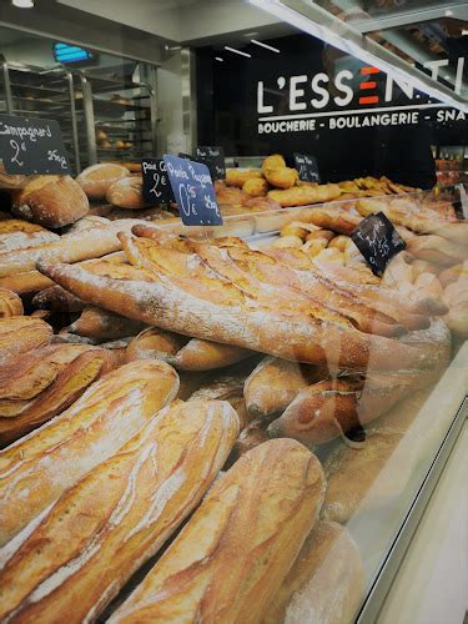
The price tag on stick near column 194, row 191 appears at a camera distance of 112.5 centimetres.
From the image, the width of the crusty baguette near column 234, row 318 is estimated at 5.8 centimetres.
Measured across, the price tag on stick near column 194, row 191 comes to 6.4 centimetres.
